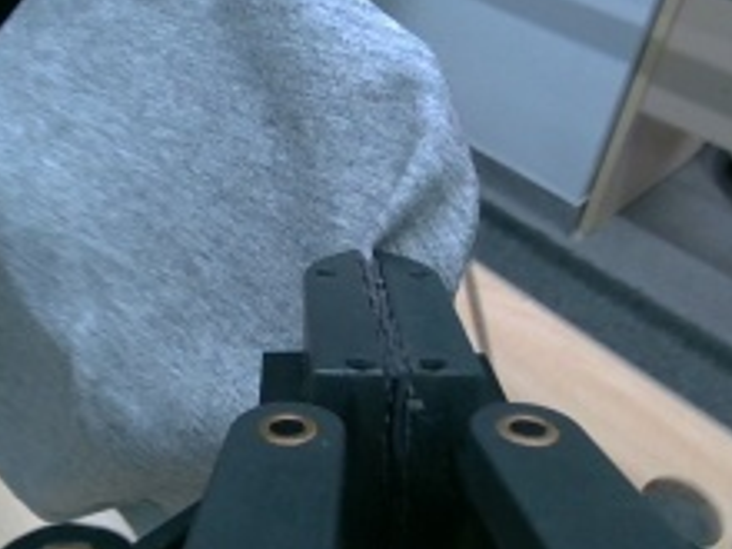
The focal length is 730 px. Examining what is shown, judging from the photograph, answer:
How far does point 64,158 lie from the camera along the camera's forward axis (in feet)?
0.59

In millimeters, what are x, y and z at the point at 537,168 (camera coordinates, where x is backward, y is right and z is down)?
(-1669, 383, -241)

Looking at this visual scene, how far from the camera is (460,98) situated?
1.74 meters

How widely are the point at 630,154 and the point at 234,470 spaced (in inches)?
64.98

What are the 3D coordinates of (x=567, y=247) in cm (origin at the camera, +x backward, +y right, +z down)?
(-163.2, 43.8, -5.9)

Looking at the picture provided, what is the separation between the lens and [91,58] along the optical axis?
0.596ft

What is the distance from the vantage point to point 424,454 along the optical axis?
79mm

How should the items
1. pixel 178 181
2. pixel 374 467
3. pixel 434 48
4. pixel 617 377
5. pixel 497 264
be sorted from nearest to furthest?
1. pixel 374 467
2. pixel 178 181
3. pixel 617 377
4. pixel 497 264
5. pixel 434 48

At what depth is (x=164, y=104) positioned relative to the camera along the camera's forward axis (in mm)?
174

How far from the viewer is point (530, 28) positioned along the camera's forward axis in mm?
1529

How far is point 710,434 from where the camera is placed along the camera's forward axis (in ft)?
1.71

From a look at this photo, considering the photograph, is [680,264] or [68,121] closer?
[68,121]

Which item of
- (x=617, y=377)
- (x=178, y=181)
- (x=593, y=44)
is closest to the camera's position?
(x=178, y=181)

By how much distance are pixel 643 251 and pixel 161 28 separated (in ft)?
5.28

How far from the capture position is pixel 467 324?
0.57m

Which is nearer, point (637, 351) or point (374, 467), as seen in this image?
point (374, 467)

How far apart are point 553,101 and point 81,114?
4.918 feet

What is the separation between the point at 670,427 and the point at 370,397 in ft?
1.63

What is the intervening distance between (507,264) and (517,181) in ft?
0.81

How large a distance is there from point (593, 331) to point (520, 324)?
3.039ft

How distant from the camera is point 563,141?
1.59 meters

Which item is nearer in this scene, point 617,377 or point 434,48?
point 617,377

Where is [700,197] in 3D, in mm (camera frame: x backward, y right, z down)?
(-1822, 807, -187)
